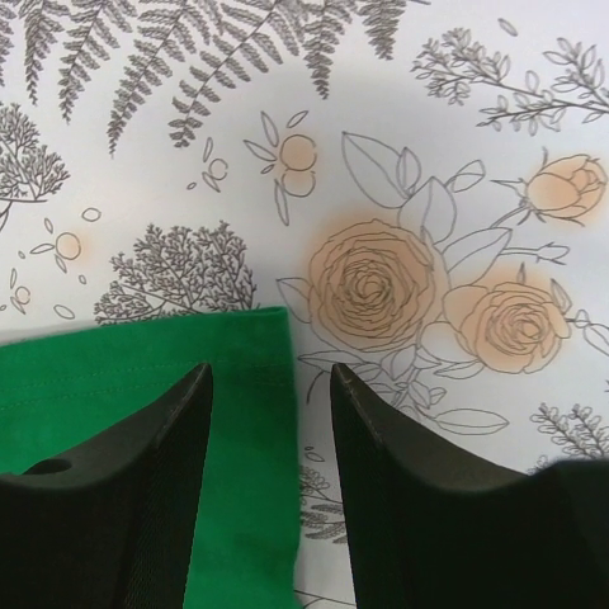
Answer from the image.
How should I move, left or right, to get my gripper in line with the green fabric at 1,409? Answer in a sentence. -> Relative to the gripper, the green fabric at 1,409 is on the left.
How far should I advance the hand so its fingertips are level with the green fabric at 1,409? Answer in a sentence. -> The approach-axis offset between the TCP and the green fabric at 1,409 is 0.006 meters.
